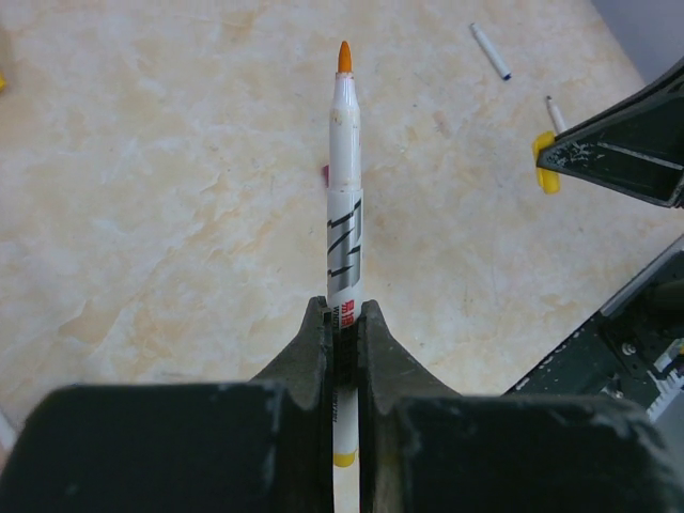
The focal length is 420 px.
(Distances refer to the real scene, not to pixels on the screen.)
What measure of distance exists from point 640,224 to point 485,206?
24.1 cm

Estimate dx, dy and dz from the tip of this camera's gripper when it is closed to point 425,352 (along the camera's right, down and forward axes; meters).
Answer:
(0.073, 0.070, 0.244)

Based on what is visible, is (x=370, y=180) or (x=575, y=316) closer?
(x=370, y=180)

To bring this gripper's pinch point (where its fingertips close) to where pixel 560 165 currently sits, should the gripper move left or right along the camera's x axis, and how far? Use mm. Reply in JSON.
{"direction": "right", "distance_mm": 138}

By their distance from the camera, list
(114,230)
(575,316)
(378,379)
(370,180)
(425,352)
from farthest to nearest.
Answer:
(575,316) > (370,180) > (425,352) > (114,230) > (378,379)

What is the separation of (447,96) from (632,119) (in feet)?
0.89

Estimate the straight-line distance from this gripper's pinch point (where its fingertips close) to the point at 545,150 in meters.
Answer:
0.20

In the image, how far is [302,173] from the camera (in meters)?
0.40

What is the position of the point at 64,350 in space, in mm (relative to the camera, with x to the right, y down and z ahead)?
(-206, 67, 300)

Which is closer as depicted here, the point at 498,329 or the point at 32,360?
the point at 32,360

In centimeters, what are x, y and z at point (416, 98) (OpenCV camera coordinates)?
(7.7, -17.8, 46.7)

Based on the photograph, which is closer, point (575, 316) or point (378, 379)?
point (378, 379)

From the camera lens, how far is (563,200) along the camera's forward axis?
0.50m

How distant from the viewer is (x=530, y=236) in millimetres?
470

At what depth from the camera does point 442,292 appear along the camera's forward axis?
0.42 metres

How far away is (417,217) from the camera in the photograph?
0.43m

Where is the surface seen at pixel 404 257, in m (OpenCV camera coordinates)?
(0.056, 0.000, 0.411)

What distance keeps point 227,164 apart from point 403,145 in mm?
185

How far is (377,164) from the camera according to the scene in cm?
42.9

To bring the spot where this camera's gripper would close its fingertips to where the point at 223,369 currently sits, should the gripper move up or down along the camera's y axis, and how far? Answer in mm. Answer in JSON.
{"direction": "down", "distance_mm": 70}

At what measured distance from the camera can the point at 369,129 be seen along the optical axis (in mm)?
436

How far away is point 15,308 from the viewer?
0.30 metres

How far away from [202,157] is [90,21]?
0.518 feet

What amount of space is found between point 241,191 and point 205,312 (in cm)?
11.1

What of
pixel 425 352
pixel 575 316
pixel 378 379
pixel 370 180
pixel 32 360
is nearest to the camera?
pixel 378 379

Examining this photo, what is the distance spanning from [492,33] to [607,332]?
0.40 metres

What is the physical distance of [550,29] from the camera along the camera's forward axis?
58.0cm
